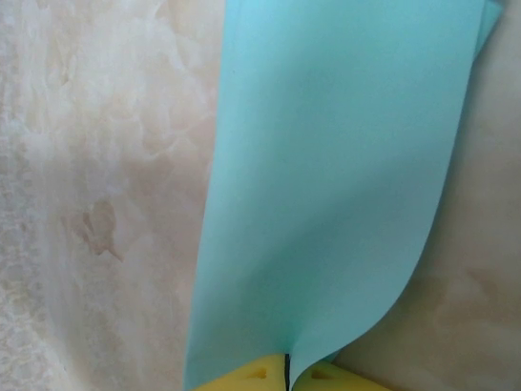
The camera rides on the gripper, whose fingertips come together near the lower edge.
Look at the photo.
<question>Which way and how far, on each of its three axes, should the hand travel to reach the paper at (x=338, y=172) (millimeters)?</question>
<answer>9mm right, 51mm up and 2mm forward, gripper frame.</answer>
